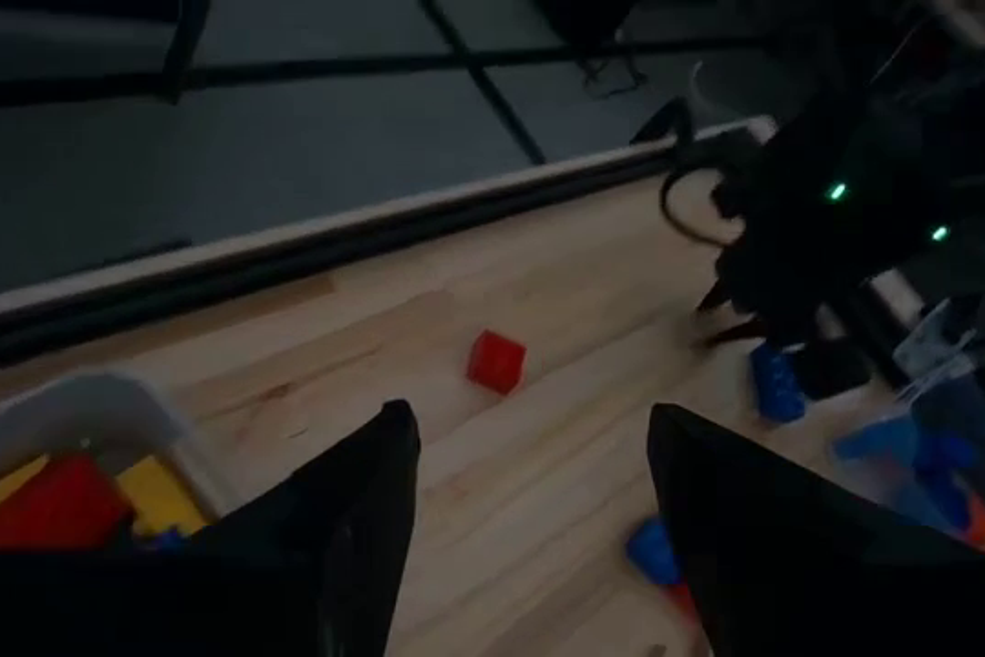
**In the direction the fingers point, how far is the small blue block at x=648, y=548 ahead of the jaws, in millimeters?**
211

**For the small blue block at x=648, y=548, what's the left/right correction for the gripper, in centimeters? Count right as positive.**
+9

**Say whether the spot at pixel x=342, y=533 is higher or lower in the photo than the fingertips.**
lower

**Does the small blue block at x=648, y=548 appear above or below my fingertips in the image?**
below

